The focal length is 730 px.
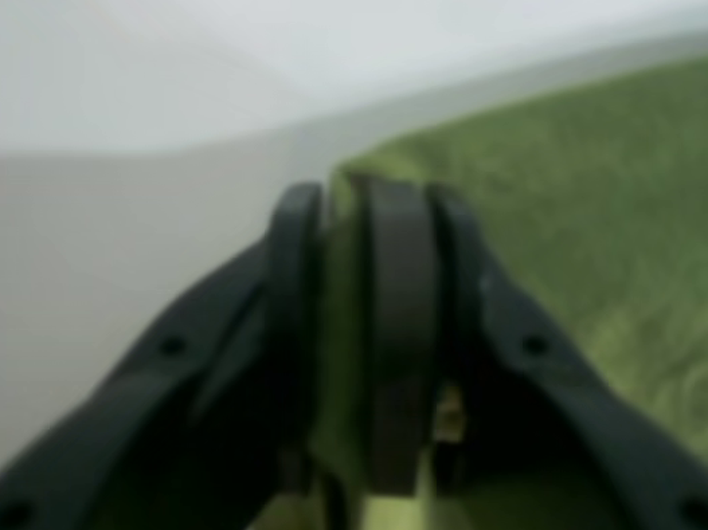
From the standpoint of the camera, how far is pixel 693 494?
0.212 ft

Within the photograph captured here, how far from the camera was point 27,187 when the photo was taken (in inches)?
4.95

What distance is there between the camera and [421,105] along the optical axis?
0.125m

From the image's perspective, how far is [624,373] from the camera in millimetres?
128

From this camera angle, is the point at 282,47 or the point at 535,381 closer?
the point at 535,381

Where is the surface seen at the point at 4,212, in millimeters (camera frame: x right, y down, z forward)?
(-60, -9, 127)

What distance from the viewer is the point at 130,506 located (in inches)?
2.71

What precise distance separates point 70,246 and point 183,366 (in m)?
0.057

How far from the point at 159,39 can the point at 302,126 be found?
2.7 cm

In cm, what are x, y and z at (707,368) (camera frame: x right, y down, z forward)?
(6.3, 1.9, 12.9)

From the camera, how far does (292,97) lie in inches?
4.84

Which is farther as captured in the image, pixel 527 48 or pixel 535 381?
pixel 527 48

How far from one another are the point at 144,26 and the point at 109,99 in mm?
13

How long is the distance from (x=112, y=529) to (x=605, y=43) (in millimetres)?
106

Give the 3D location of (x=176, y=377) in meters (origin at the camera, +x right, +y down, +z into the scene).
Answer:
(-0.020, 0.013, 0.081)

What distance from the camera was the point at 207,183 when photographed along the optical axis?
126 millimetres

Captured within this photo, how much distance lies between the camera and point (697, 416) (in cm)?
13.2

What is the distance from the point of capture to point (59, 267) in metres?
0.130

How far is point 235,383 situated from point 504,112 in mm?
67

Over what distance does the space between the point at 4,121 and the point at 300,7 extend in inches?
2.07
